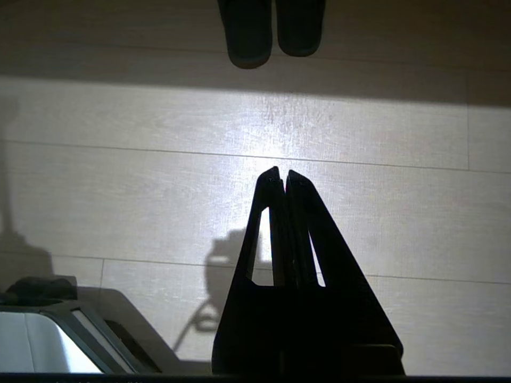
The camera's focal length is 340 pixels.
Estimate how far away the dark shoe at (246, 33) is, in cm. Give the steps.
True size: about 8.4 cm
Edges: (225, 34), (271, 33)
Size in pixels = sqrt((271 - 225)^2 + (34 - 33)^2) = 46 px
Distance from the camera = focal length * true size / size in pixels = 340 * 8.4 / 46 = 62.1 cm
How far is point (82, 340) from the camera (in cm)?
34.4
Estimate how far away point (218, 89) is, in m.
0.630
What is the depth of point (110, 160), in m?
0.612
